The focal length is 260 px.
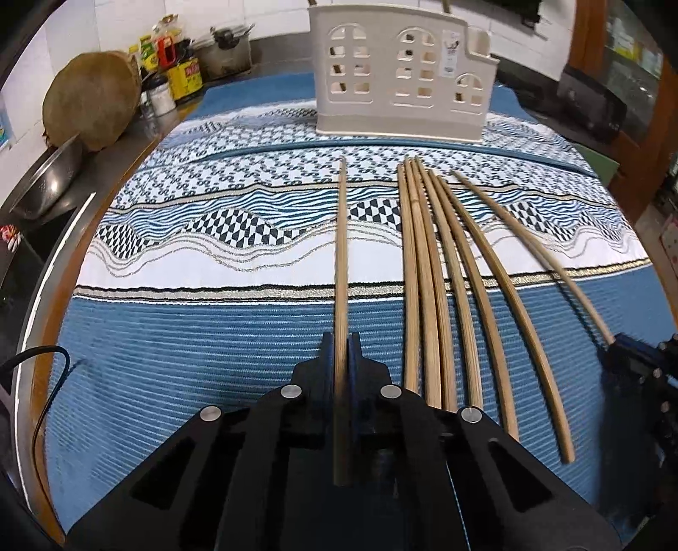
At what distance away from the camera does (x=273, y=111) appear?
0.30 meters

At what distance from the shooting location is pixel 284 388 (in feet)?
0.26

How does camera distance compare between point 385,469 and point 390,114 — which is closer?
point 385,469

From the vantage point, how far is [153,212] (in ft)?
0.63

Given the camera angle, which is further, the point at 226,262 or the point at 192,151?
the point at 192,151

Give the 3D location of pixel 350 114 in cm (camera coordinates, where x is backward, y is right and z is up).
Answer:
(-22.5, 0.8, 15.8)

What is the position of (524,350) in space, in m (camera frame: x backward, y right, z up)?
(-0.121, 0.107, -0.045)

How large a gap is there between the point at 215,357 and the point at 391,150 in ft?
0.75

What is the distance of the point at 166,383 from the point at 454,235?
8.06 inches

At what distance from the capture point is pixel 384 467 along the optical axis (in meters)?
0.09

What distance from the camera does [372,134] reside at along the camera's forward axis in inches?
9.48

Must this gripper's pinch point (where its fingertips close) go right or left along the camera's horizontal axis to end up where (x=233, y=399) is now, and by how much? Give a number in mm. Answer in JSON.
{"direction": "left", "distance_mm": 54}

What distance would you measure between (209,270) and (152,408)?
3.77 inches

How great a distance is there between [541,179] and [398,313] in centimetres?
24.9

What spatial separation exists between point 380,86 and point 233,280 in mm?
213

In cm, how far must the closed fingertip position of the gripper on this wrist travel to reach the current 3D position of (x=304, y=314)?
2.6

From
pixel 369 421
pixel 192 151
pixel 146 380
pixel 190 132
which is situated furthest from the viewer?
pixel 190 132

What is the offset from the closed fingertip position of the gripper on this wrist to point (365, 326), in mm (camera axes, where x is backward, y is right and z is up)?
(-4, 13, 8)

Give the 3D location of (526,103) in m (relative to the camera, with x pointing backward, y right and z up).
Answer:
(-0.554, 0.601, 0.558)

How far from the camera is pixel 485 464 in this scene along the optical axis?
44 mm

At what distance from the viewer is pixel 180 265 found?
0.520 feet

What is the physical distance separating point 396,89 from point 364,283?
0.628ft

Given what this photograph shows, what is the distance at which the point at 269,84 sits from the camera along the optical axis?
383mm

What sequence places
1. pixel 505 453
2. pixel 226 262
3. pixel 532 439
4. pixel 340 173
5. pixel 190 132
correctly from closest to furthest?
pixel 505 453
pixel 532 439
pixel 226 262
pixel 340 173
pixel 190 132

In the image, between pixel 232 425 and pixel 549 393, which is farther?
pixel 549 393

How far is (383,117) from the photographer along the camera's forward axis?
22.5 cm

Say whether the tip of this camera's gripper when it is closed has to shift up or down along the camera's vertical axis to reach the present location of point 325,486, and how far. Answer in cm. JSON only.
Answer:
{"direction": "down", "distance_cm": 5.9}
